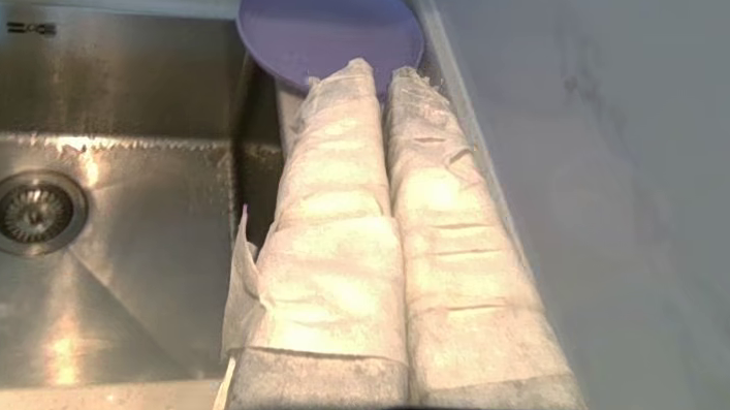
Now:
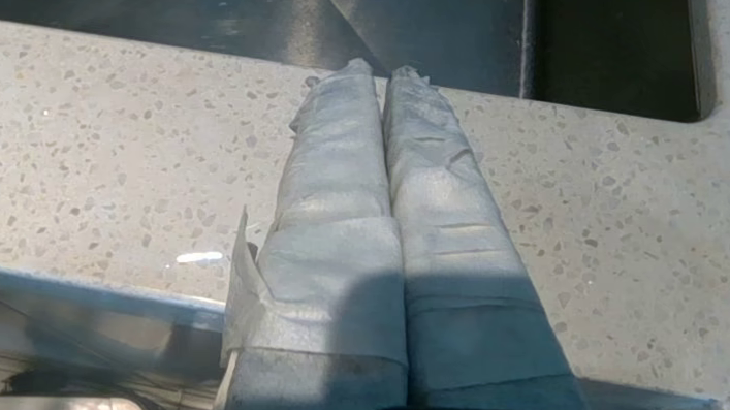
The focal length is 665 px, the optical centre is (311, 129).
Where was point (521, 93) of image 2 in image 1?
hidden
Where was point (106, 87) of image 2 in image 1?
out of view
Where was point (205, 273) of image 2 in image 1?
out of view
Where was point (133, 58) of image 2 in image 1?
out of view
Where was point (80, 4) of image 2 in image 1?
out of view
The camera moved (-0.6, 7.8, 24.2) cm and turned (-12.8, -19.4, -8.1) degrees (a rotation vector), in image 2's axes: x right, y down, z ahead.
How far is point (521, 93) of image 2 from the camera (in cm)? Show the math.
In image 1: hidden, so can't triangulate
Depth ≈ 52.7 cm
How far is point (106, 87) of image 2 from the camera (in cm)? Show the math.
In image 1: out of view, so can't triangulate
Depth ≈ 24.9 cm
